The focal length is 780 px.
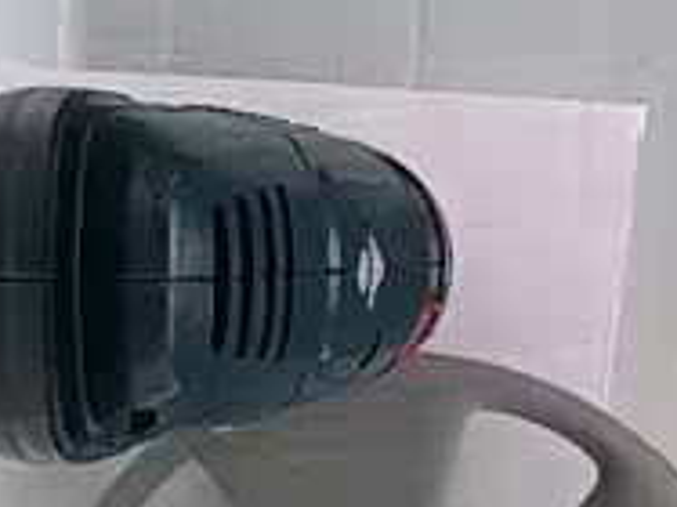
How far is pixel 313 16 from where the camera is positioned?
0.90m

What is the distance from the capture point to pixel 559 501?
1.282ft

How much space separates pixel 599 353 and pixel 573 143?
3.95 inches

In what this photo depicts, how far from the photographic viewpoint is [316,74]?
2.973 ft

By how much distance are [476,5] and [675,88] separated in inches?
10.33

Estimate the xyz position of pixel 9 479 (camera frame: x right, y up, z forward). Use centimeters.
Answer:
(-15.6, -10.7, 36.1)

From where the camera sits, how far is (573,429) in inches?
11.24

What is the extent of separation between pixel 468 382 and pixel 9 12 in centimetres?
57.9

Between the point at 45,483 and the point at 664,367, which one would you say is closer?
the point at 45,483

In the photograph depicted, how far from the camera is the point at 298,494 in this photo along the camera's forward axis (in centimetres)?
27.8

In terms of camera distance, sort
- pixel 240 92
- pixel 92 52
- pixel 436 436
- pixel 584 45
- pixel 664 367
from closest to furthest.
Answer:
1. pixel 436 436
2. pixel 240 92
3. pixel 92 52
4. pixel 584 45
5. pixel 664 367

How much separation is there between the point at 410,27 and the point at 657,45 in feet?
0.97

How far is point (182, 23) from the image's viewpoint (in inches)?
34.69

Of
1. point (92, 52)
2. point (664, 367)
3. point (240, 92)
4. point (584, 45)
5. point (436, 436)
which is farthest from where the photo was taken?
point (664, 367)

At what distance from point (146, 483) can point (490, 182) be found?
198mm

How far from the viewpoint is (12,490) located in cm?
36.2

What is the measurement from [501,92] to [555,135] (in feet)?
1.96

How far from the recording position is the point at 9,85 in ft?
1.10

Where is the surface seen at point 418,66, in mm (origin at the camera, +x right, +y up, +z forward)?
(92, 217, 918)

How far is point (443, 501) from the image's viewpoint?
0.917 ft

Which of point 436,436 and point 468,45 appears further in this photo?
point 468,45

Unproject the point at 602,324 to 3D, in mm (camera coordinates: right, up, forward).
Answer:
(125, -33, 375)

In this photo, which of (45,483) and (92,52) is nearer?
(45,483)
